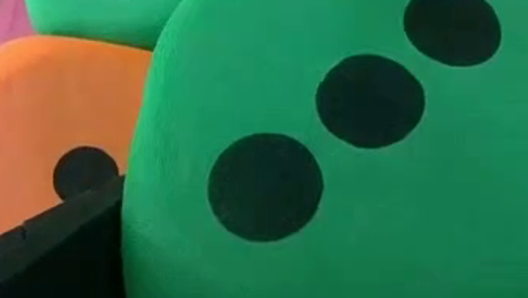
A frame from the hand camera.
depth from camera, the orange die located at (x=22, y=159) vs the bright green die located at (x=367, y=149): farther
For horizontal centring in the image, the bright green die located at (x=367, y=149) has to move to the left.
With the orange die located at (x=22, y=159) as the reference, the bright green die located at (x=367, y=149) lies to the right in the picture.
